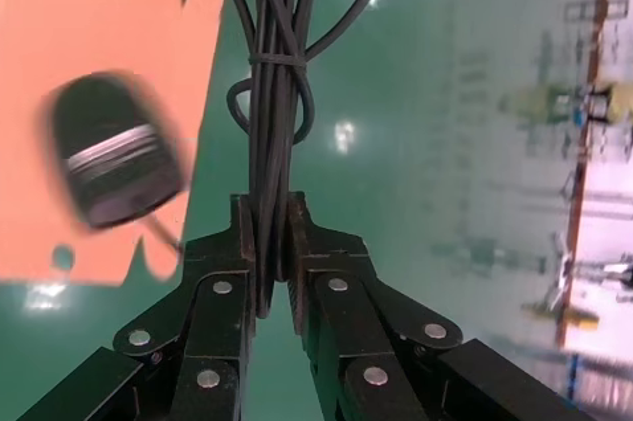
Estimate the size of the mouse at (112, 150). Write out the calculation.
Real span ≈ 14.0 cm
Opposite edges: (82, 76), (140, 218)
Span in pixels = sqrt((140 - 82)^2 + (218 - 76)^2) = 153 px
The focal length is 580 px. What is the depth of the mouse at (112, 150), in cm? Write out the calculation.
Distance = focal length * real span / span in pixels = 580 * 14.0 / 153 = 53.1 cm
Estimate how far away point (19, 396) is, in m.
0.526
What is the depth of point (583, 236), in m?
4.109
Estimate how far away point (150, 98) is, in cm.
54.1
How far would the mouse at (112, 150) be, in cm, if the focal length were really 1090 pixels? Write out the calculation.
Distance = focal length * real span / span in pixels = 1090 * 14.0 / 153 = 99.7 cm
